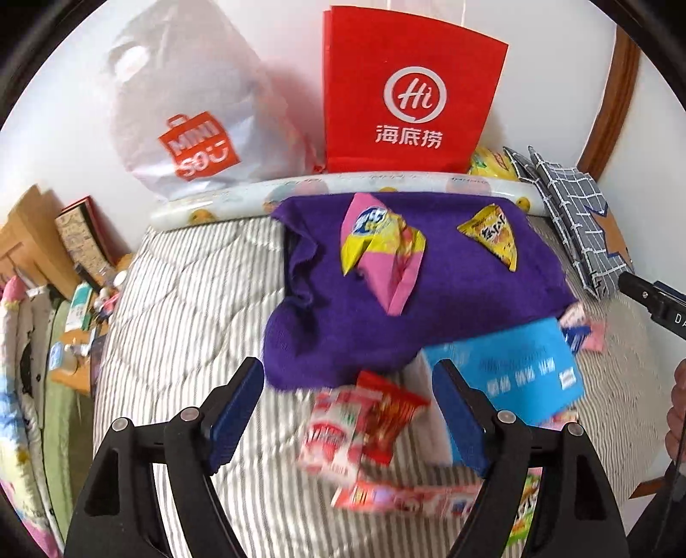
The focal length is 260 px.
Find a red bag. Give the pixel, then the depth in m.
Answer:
(406, 95), 0.265 m

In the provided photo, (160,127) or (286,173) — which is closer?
(160,127)

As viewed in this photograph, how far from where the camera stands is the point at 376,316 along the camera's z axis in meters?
0.253

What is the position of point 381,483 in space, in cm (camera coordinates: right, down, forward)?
(2.4, 14.1, 15.6)

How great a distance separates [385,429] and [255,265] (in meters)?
0.220

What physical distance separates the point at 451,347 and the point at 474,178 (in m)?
0.293

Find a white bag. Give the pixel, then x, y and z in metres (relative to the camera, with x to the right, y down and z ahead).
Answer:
(188, 119), at (-0.184, -0.197, 0.212)

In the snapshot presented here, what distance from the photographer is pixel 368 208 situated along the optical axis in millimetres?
252

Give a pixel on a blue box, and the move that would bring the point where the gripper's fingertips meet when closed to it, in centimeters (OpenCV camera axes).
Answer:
(511, 374), offset (12.3, 2.7, 3.5)

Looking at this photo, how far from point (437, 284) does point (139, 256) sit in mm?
403

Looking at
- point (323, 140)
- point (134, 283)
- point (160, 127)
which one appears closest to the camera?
point (160, 127)

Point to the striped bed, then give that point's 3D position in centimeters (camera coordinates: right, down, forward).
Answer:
(192, 322), at (-16.6, 3.2, 24.4)

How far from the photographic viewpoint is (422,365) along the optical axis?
0.596 feet

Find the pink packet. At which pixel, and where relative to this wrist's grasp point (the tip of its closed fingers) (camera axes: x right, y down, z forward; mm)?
[381, 249], offset (29, -73, 99)

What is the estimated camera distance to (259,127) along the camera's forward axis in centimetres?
25.3

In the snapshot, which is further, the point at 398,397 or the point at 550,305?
the point at 550,305

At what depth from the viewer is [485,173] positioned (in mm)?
378

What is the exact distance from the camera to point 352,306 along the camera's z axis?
259 mm

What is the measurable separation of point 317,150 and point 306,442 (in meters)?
0.427

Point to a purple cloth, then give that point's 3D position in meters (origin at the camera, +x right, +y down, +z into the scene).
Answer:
(428, 300), at (0.084, 0.009, 0.268)

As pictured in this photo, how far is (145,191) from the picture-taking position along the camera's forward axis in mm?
414

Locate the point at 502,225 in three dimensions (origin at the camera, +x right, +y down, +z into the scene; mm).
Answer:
(190, -83, 280)

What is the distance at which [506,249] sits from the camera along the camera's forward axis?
29.3 cm
